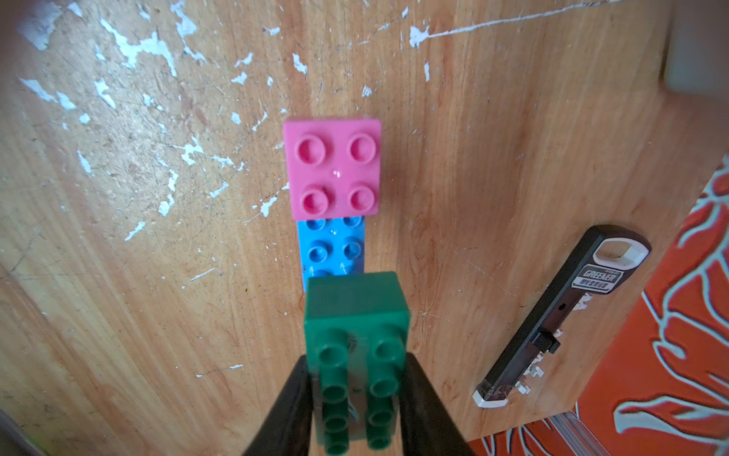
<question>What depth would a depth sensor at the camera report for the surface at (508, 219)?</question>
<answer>242 mm.</answer>
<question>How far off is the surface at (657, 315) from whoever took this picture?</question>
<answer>366 mm.</answer>
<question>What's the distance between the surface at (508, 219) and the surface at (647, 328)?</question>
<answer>351 mm.</answer>
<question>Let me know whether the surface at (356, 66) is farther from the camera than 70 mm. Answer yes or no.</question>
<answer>Yes.</answer>
